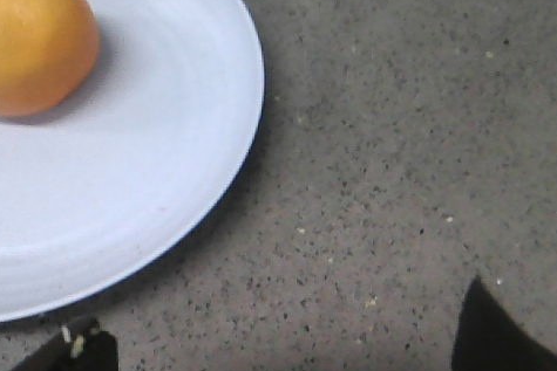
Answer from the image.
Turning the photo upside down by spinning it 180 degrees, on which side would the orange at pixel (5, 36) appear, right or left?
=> Right.
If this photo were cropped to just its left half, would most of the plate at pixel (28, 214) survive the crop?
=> Yes.
